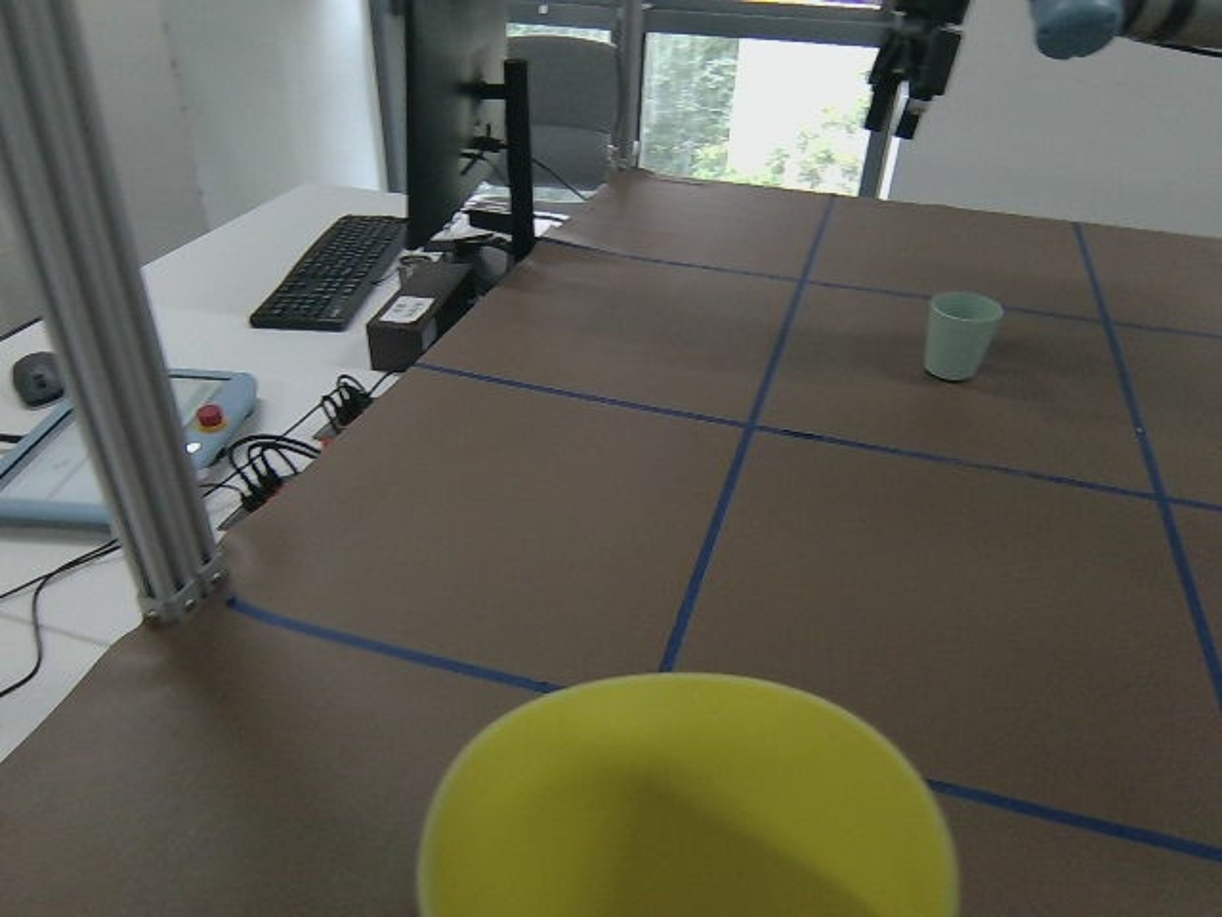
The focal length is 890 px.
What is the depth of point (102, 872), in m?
0.521
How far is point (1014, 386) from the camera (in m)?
1.018
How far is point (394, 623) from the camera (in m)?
0.691
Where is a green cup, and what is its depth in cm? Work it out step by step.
Location: (965, 319)
Edge pixels: (948, 378), (969, 293)
Apparent size = sqrt((969 - 948)^2 + (378 - 293)^2) = 88 px
Real size ≈ 10.4 cm
Distance from the camera = focal length * real size / apparent size = 890 * 10.4 / 88 = 105.2 cm
